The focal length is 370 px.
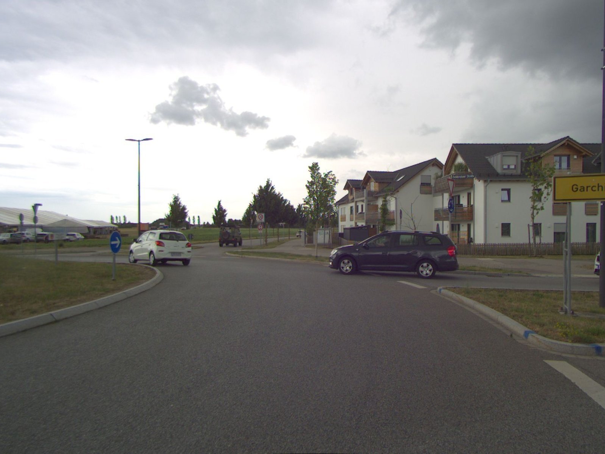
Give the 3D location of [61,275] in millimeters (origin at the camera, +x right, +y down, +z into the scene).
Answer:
(-6288, 1212, 10002)

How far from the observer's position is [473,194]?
33.3 meters

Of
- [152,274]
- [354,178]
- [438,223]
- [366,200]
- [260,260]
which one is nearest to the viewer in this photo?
[152,274]

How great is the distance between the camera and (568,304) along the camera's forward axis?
6568 mm

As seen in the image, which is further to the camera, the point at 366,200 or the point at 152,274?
the point at 366,200

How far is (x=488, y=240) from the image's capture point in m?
27.8

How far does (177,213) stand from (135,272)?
36.2 m

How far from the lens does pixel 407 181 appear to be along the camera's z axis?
44224 millimetres

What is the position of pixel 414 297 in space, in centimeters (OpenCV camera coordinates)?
(243, 148, 796)

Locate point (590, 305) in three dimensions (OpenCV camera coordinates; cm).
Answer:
(512, 135, 641)

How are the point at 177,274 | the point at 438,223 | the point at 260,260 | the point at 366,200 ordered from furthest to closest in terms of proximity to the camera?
1. the point at 366,200
2. the point at 438,223
3. the point at 260,260
4. the point at 177,274

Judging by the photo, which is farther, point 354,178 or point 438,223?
point 354,178

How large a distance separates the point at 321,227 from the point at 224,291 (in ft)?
104

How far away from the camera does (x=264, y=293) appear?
27.8 feet

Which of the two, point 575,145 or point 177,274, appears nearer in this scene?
point 177,274

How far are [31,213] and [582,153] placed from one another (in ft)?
148

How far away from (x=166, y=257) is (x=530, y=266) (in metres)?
15.7

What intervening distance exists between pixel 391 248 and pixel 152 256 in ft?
30.9

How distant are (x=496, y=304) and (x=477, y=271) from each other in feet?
23.4

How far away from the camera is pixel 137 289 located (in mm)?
8653

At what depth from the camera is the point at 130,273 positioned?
1149cm

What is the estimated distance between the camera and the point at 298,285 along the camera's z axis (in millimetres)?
9632

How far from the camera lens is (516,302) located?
6.90m
